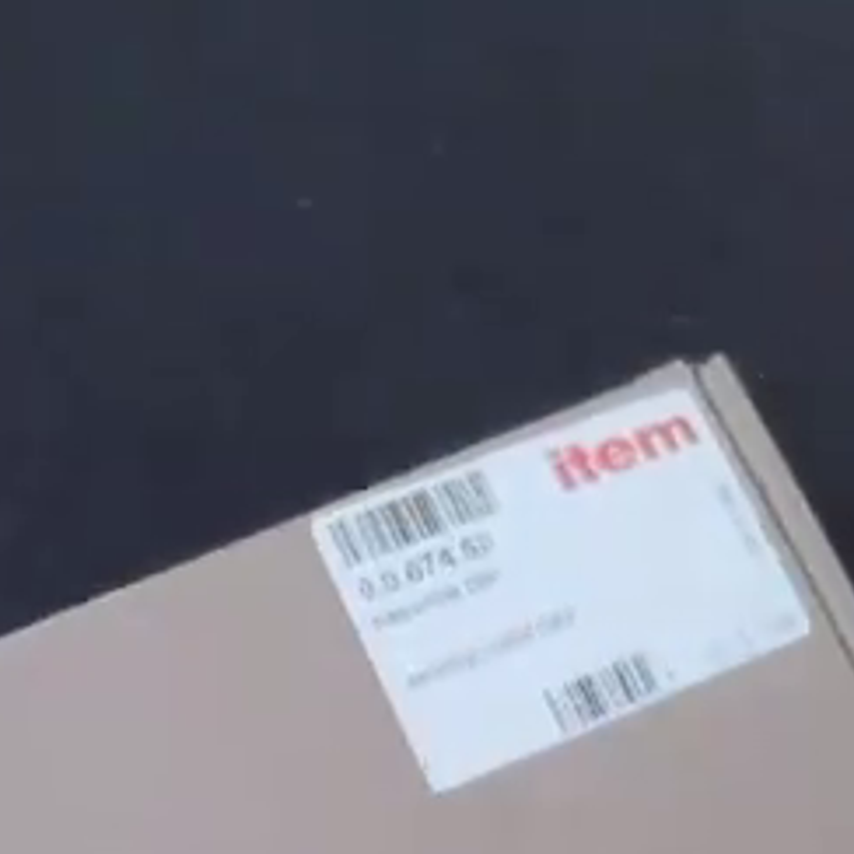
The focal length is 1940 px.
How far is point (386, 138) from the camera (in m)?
0.416
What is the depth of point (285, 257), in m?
0.404
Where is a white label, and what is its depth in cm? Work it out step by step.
Pixel: (561, 568)
Opposite edges: (504, 442), (623, 715)
Size in pixels = sqrt((623 - 504)^2 + (715 - 442)^2) = 298 px
Real size: about 4.5 cm
Depth = focal length * real size / size in pixels = 1940 * 4.5 / 298 = 29.3 cm
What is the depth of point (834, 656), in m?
0.281
